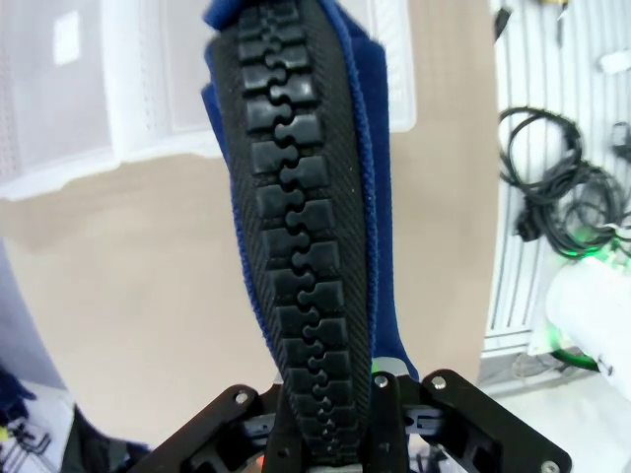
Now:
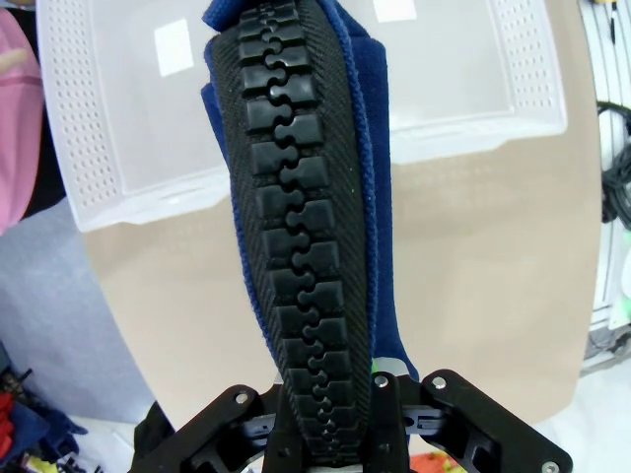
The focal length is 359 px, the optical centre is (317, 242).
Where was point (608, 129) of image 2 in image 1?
[541, 139]
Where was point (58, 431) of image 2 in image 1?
[9, 394]
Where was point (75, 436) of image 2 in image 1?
[25, 401]
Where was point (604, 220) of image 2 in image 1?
[523, 236]
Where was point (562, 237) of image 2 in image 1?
[442, 251]
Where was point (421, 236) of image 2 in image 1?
hidden
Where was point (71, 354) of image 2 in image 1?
[23, 318]
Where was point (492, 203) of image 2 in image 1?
hidden
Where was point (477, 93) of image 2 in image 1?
hidden
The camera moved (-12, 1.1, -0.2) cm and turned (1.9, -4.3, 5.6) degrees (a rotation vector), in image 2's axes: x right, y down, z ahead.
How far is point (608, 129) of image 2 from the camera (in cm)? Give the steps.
In image 1: (541, 139)
Lens distortion: too large to triangulate
Depth ≈ 39.8 cm
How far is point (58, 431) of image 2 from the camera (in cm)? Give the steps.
In image 1: (9, 394)
Lens distortion: too large to triangulate
Depth ≈ 186.1 cm
